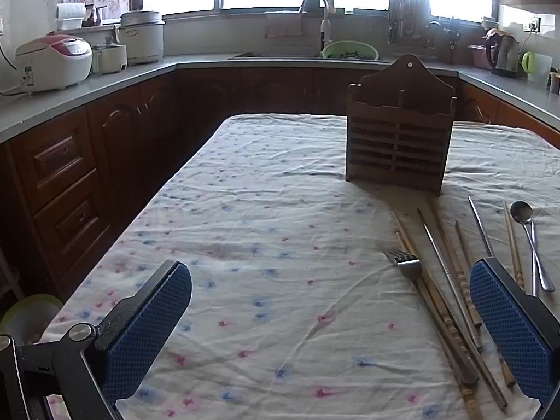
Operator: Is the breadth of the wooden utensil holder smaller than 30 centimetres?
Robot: Yes
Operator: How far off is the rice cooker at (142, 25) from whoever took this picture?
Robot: About 150.4 centimetres
